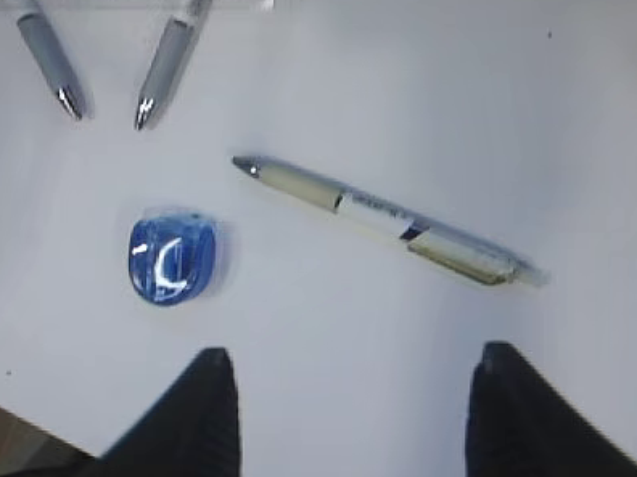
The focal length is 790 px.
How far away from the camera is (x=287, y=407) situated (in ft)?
1.227

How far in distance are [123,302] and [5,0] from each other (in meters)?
0.161

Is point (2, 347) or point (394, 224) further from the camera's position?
point (2, 347)

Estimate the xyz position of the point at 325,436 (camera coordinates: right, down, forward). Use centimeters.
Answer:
(0.4, 9.1, 37.0)

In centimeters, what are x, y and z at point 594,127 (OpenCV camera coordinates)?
(11.9, -4.8, 33.3)

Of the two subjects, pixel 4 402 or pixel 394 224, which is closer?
pixel 394 224

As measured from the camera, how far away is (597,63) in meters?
0.331

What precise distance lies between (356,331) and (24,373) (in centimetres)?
17.0

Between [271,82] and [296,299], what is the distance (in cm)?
10.2

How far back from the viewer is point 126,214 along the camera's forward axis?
387 millimetres

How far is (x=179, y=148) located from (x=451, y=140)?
129mm

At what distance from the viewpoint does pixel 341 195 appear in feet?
1.156

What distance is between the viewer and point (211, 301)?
380 millimetres

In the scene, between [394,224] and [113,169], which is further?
[113,169]

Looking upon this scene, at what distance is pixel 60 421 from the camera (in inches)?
15.84

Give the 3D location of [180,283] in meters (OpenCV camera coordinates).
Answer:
(-0.062, 0.020, 0.363)

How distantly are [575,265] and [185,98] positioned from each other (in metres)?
0.195

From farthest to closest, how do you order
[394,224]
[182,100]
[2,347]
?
1. [2,347]
2. [182,100]
3. [394,224]

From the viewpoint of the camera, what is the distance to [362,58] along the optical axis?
355mm

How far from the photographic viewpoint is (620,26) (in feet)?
1.077

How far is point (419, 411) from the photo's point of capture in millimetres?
359

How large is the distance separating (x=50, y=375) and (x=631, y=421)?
0.897 feet

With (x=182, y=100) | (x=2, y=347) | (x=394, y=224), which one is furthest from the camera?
(x=2, y=347)
